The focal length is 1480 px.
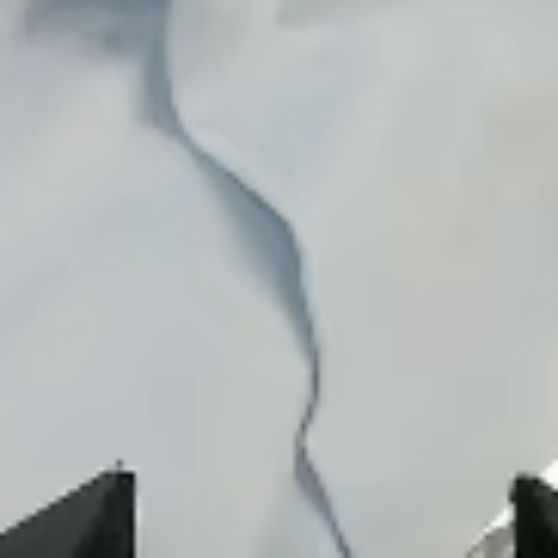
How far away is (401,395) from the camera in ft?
0.990

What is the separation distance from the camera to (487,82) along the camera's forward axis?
29.7cm

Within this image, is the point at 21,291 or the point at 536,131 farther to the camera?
the point at 536,131

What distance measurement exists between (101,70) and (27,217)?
2.7cm

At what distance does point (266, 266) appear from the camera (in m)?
0.273

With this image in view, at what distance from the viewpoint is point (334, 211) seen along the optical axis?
0.280 meters

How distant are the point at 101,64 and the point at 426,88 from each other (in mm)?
72

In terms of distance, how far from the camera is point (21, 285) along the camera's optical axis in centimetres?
24.3

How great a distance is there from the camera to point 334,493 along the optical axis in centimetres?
29.6

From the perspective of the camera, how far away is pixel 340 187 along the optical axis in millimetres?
279

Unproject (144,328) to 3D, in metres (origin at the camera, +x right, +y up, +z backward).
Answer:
(-0.024, -0.009, -0.260)

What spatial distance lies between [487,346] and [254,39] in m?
0.092

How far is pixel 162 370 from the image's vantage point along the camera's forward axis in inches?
10.40

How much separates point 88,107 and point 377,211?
6.8cm

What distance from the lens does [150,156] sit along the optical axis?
0.253 metres

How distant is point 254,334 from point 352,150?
40mm

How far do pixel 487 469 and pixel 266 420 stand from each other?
0.065 m

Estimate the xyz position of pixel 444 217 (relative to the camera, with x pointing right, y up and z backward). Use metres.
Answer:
(0.034, 0.012, -0.298)

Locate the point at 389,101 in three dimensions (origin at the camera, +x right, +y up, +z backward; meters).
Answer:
(0.021, 0.034, -0.282)
